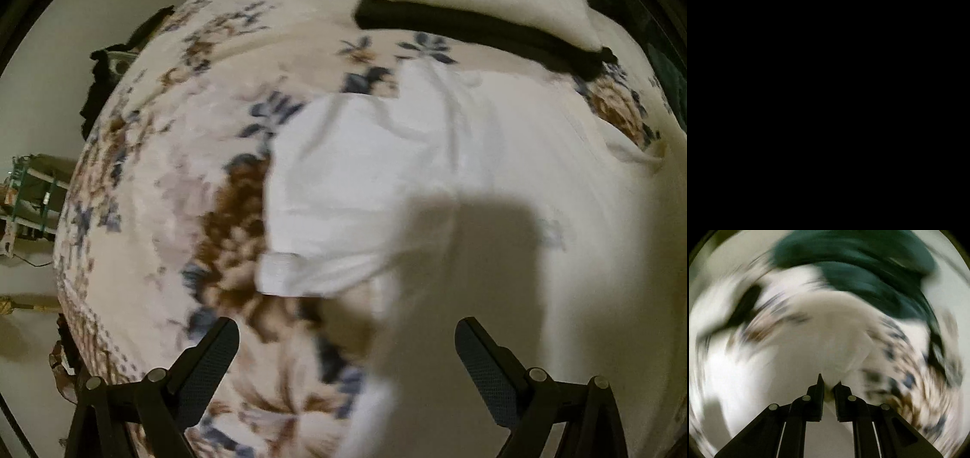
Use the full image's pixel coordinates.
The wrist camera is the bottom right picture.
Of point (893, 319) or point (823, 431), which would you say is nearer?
point (823, 431)

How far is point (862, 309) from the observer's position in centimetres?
13.6

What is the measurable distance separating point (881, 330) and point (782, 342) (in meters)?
0.124

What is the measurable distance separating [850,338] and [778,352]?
86mm

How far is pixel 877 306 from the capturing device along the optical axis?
0.140m

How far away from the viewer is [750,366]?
0.385 feet

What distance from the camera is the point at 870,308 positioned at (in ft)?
0.452

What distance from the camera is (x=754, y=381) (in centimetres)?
11.4

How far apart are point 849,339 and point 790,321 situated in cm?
7.7

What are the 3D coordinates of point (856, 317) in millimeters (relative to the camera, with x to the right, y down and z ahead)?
(35, -42, 133)

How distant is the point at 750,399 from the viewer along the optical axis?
0.347 feet

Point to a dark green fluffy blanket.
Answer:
(873, 270)

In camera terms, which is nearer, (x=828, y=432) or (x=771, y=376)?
(x=828, y=432)

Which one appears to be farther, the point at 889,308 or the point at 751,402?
the point at 889,308

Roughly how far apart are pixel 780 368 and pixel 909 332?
0.179 metres

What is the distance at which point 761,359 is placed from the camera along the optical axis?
117mm

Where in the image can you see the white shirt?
(829, 349)

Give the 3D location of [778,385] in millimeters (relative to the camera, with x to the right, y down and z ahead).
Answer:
(-57, 40, 110)

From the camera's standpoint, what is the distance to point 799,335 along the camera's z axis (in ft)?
0.411
